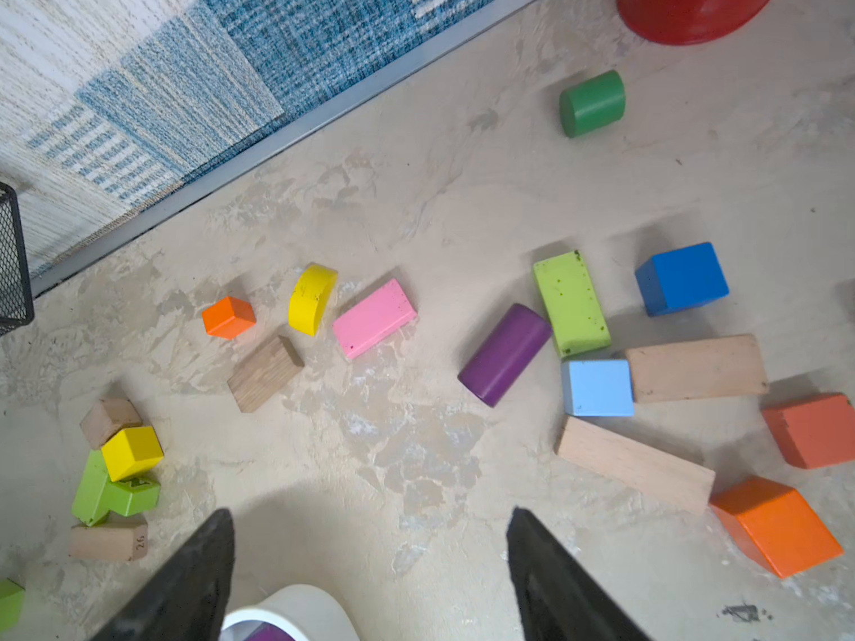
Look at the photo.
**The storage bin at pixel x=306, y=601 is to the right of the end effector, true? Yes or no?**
No.

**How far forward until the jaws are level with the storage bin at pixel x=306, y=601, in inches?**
Approx. 3.4 inches.

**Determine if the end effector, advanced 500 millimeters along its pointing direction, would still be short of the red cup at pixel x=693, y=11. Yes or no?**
No.

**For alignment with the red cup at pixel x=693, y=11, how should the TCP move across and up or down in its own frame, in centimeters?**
20.2 centimeters to the right; 14.5 centimeters up.

